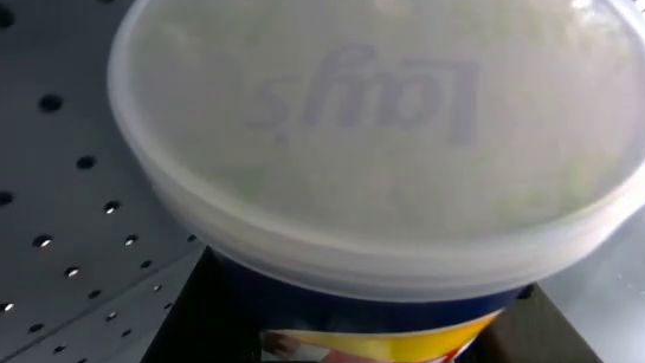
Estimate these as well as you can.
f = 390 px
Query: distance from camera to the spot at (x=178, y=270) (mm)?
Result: 218 millimetres
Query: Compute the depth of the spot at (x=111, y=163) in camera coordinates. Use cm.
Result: 14.4 centimetres
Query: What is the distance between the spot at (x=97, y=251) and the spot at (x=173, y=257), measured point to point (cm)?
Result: 4.4 centimetres
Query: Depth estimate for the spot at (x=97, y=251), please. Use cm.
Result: 16.8 centimetres
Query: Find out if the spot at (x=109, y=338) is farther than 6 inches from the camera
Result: yes
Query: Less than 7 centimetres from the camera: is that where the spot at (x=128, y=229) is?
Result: no
